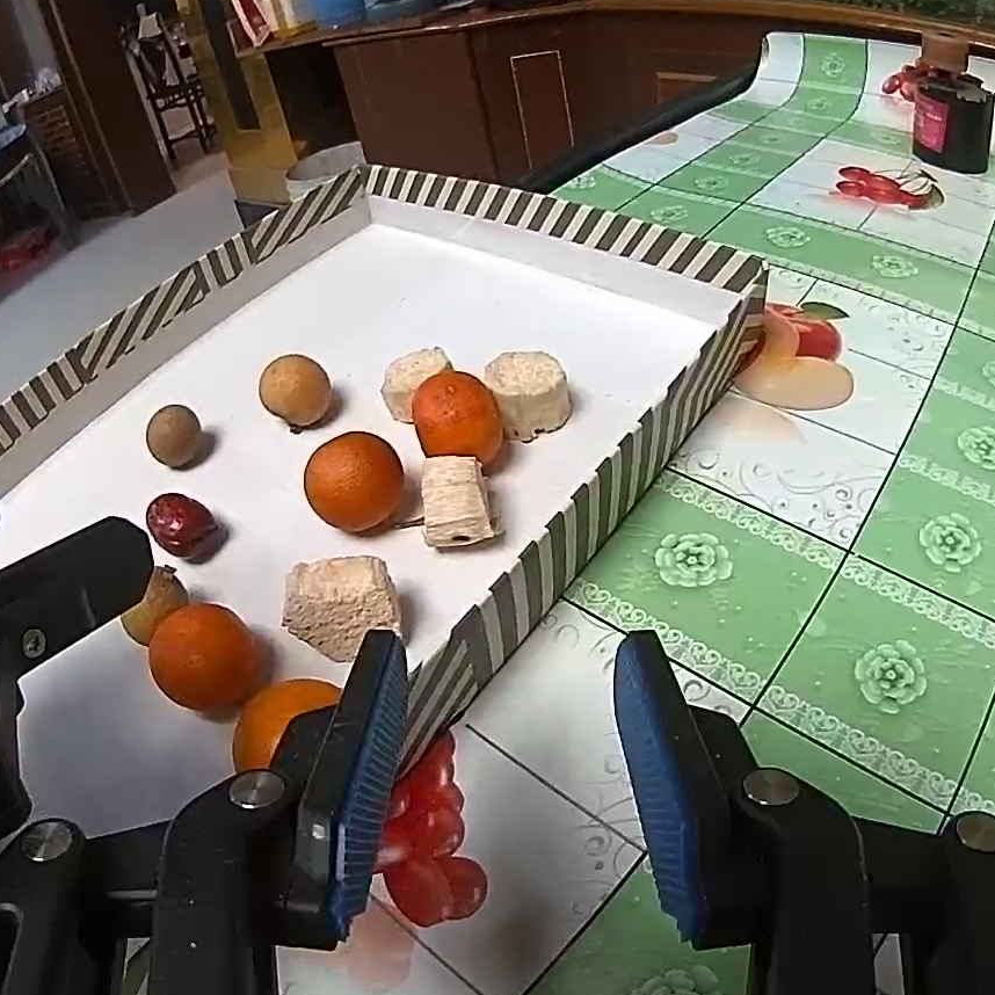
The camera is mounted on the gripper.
In camera depth, does carrying the dark jar to the oranges take it farther from the lens or closer to the lens?
Answer: closer
width of one of the oranges less than 3 inches? Yes or no?
Answer: yes
Direction in the image for moving the tray at (586, 530) to the dark jar? Answer up or down.
Answer: up
Judging by the photo, is the dark jar more to the left or more to the right than the tray at (586, 530)?
Answer: right
Moving the oranges horizontally to reach the dark jar: right or left?
Answer: right
Up or down in the image: which way must the dark jar move to reach the oranges?
Answer: down
i need to know: does the tray at (586, 530) go farther from the camera or closer to the camera when it's moved to the dark jar?
Answer: farther
